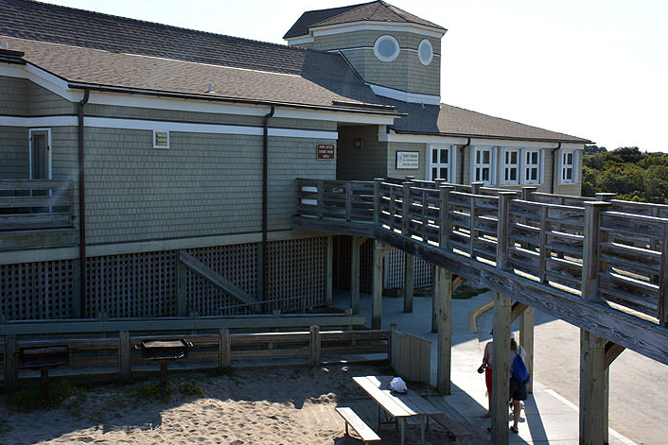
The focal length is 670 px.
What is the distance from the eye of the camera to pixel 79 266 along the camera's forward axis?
524 inches

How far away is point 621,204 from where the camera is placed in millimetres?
8876

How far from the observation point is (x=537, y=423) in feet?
35.7

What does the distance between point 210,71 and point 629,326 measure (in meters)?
13.4

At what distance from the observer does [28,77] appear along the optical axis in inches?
537

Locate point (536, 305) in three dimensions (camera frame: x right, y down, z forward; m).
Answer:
(2.63, 1.08, 8.76)

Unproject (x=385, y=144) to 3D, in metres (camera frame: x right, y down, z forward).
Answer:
(1.49, -2.27, 19.42)

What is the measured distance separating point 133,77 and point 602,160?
2772 inches

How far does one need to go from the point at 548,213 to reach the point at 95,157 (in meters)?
8.82

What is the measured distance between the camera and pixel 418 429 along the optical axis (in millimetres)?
10379

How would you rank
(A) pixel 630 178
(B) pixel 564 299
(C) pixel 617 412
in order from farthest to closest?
(A) pixel 630 178 → (C) pixel 617 412 → (B) pixel 564 299

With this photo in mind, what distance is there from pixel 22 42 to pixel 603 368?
44.6 ft

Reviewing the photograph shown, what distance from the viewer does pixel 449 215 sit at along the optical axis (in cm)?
1165

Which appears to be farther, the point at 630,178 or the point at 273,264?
the point at 630,178

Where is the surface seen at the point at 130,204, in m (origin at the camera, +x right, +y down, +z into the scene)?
(-4.22, -0.37, 13.86)

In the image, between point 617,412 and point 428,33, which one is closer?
point 617,412

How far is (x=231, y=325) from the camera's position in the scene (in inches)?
536

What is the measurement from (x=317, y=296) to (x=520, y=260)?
373 inches

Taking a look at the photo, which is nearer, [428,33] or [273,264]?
[273,264]

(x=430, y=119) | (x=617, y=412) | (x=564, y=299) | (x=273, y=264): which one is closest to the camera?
(x=564, y=299)

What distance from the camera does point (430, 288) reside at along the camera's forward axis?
2240cm

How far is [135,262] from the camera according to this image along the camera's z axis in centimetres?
1422

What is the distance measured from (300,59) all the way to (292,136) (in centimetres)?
634
